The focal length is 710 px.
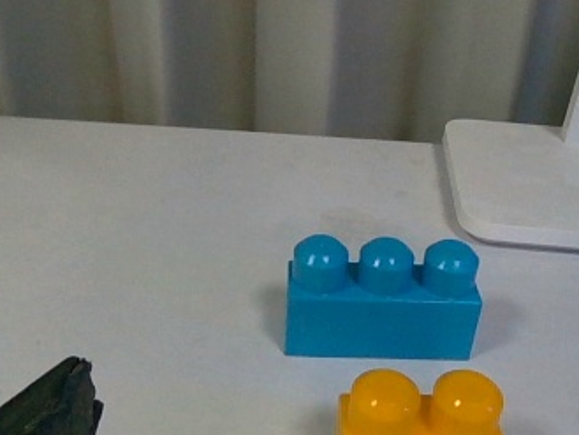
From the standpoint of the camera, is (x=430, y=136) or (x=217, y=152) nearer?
(x=217, y=152)

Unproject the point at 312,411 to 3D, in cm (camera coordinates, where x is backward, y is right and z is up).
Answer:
(-32.6, 1.1, -9.1)

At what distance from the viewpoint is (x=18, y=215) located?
1.539 ft

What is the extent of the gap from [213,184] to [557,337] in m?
0.26

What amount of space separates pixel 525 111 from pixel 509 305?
11.42 inches

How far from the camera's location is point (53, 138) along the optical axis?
579 millimetres

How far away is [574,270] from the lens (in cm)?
43.9

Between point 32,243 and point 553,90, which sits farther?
point 553,90

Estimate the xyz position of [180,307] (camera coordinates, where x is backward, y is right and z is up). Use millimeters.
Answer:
(-391, -60, -50)

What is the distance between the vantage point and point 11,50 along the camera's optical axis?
0.62 meters

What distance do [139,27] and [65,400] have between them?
0.55 m

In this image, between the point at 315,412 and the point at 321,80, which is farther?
the point at 321,80

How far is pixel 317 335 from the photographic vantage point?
1.146 feet

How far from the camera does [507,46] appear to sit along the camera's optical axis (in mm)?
592

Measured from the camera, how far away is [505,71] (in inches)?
23.65

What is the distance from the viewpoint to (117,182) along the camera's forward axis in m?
0.52

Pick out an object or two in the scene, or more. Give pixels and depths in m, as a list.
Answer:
- three-stud blue brick (382, 300): 0.338 m

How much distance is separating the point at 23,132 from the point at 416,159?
0.32 metres
